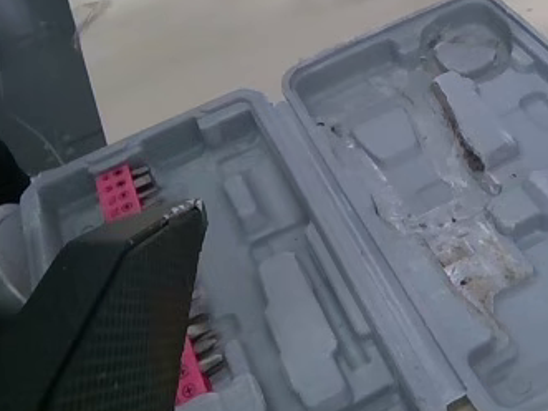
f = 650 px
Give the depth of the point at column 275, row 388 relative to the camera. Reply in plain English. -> Estimated at 232 millimeters.
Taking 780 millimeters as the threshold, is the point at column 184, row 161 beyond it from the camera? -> No.
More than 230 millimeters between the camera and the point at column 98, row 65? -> Yes.
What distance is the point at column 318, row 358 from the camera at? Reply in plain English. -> I'd estimate 228 millimeters.
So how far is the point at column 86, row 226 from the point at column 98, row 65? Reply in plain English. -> roughly 128 millimeters
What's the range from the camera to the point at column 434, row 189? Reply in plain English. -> Its depth is about 270 millimeters.
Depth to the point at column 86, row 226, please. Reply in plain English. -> The depth is 307 millimeters.
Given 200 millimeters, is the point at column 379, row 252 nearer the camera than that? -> No.
